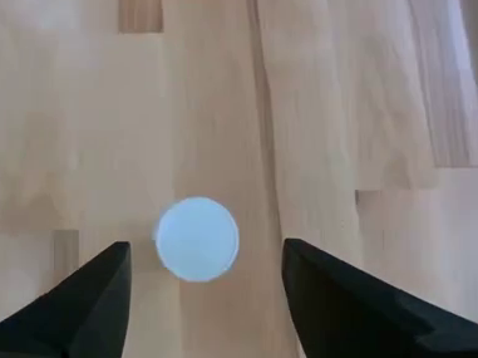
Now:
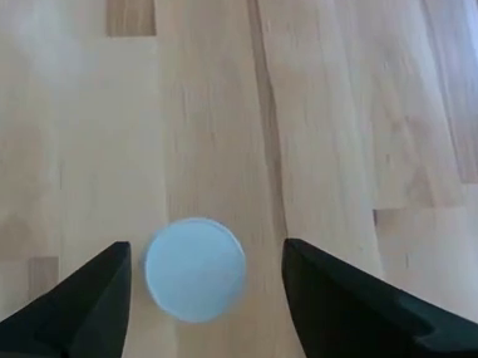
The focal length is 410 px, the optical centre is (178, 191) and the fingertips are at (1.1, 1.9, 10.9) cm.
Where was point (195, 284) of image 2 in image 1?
[196, 252]
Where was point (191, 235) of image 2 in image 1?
[193, 211]
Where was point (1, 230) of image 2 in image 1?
[29, 208]
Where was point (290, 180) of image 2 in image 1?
[282, 164]
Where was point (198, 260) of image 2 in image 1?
[198, 233]
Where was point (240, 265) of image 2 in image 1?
[232, 237]
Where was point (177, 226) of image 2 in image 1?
[182, 204]
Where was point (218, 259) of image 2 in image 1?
[216, 231]
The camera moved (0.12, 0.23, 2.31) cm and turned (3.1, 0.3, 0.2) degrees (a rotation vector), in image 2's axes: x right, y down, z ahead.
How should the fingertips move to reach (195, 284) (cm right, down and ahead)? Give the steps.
Match in image 1: (196, 252)
Lens distortion: small
Corrected for the turn = (196, 252) rotated by (-3.1, -0.3, -0.2) degrees = (194, 275)
Disparity in y = 275 - 284 = -9 px, too small to triangulate
Depth ≈ 10.1 cm
Right of the camera = (x - centre x) · depth / focal length = (195 - 178) · 10.1 / 410 = 0.4 cm
Down from the camera = (y - centre y) · depth / focal length = (284 - 191) · 10.1 / 410 = 2.3 cm
Offset = (right, down, depth) - fingertips = (0.4, 2.3, 10.1) - (1.1, 1.9, 10.9) = (-0.7, 0.4, -0.8) cm
If I closed now, would that point be between the fingertips? yes
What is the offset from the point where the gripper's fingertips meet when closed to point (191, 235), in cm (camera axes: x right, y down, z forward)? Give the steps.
Match in image 1: (193, 211)
Lens distortion: small
Corrected for the turn = (193, 211) rotated by (-3.1, -0.3, -0.2) degrees = (191, 233)
Disparity in y = 233 - 235 = -2 px, too small to triangulate
Depth ≈ 10.4 cm
Right of the camera = (x - centre x) · depth / focal length = (191 - 178) · 10.4 / 410 = 0.3 cm
Down from the camera = (y - centre y) · depth / focal length = (235 - 191) · 10.4 / 410 = 1.1 cm
Offset = (right, down, depth) - fingertips = (0.3, 1.1, 10.4) - (1.1, 1.9, 10.9) = (-0.8, -0.8, -0.5) cm
If I closed now, would that point be between the fingertips? yes
